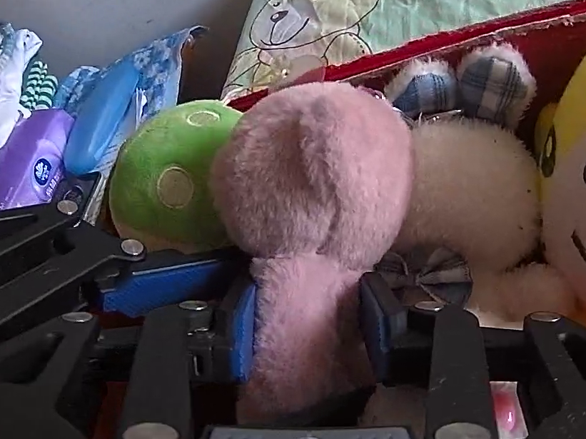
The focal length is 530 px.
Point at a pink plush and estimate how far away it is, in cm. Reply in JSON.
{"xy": [311, 179], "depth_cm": 12.2}
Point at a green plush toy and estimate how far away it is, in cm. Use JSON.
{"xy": [160, 205], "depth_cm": 18.1}
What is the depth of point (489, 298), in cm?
16.8
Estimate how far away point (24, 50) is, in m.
0.64
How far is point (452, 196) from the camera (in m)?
0.17
